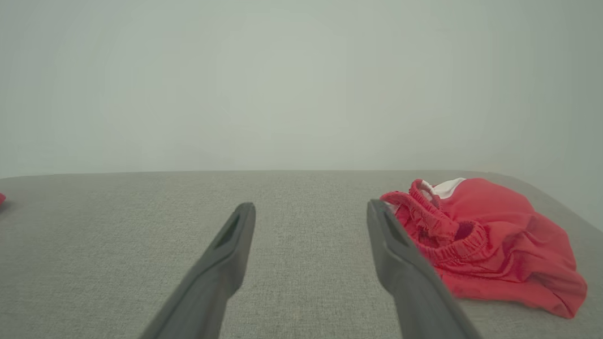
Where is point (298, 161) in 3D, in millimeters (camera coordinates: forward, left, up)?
(676, 7, 19)

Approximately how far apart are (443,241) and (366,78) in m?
0.439

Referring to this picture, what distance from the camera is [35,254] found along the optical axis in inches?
11.57

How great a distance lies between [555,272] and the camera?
0.704 ft

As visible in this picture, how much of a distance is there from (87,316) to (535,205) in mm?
554

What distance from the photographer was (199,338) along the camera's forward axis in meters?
0.060

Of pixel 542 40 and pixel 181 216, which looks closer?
pixel 181 216

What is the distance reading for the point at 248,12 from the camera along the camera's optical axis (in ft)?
1.880

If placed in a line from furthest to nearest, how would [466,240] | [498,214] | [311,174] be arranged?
[311,174] > [498,214] > [466,240]

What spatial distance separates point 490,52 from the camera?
56.0 cm

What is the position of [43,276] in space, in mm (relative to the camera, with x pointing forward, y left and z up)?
(265, 254, -105)

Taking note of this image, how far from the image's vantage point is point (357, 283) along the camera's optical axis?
0.822 feet

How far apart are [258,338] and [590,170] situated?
0.834 metres

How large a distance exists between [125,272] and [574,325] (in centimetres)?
40.4

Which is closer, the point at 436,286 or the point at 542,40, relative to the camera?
the point at 436,286

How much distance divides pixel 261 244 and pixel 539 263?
0.841 feet

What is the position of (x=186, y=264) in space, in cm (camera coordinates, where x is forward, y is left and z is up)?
(27.6, 11.5, -9.5)

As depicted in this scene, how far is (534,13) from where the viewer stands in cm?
52.9

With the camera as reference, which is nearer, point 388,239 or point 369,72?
point 388,239

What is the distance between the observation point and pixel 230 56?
605mm

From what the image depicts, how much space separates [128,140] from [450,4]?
768mm

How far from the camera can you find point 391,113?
61.9 cm

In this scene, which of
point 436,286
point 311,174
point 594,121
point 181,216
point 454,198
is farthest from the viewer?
point 594,121
